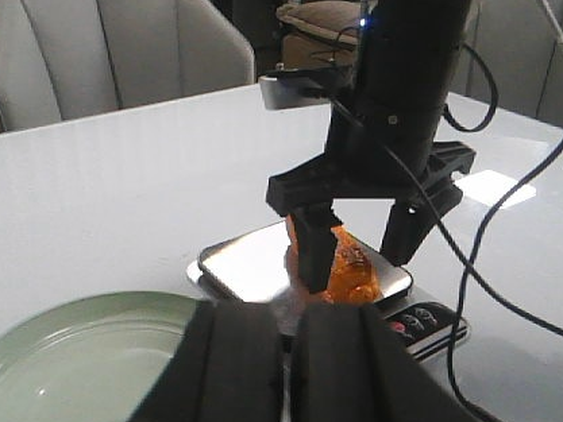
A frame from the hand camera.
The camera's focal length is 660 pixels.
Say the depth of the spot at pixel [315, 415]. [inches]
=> 3.4 inches.
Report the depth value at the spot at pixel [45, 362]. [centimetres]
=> 48.1 centimetres.
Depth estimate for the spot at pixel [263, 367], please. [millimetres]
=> 92 millimetres.
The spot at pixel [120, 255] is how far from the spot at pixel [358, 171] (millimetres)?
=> 306 millimetres.
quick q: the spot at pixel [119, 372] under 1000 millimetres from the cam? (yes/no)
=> Yes.
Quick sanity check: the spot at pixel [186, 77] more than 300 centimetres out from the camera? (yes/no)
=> No.
